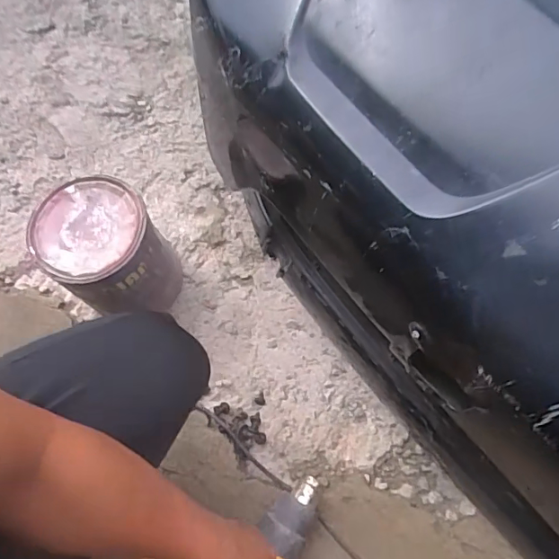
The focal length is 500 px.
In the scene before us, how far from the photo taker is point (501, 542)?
69.5 cm

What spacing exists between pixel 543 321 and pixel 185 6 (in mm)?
1153

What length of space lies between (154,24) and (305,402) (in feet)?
3.036

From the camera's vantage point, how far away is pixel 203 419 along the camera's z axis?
77.0 centimetres

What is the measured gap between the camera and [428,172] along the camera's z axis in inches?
14.32

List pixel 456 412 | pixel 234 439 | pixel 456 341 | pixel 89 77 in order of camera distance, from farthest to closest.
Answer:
1. pixel 89 77
2. pixel 234 439
3. pixel 456 412
4. pixel 456 341

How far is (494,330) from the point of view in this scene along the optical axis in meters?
0.342

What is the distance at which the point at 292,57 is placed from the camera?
41.3 centimetres

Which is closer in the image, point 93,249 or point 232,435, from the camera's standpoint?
point 93,249

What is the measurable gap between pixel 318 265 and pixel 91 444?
12.97 inches

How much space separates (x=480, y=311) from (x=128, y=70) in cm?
97.6

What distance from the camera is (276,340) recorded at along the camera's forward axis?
2.707 feet

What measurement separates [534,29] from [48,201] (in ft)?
2.019

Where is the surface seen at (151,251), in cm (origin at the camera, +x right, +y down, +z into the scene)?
(-18.6, -4.1, 72.1)

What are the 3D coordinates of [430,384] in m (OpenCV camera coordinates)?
(0.132, 0.091, 0.433)

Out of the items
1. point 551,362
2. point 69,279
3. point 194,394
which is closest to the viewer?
point 551,362

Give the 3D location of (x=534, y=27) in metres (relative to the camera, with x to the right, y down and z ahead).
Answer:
(0.172, -0.171, 0.336)

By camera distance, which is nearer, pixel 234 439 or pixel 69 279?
pixel 69 279

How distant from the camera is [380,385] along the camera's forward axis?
0.609 meters

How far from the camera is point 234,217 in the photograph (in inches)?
36.07

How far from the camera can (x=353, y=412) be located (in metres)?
0.781

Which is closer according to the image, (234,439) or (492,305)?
(492,305)

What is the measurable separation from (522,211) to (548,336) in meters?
0.084
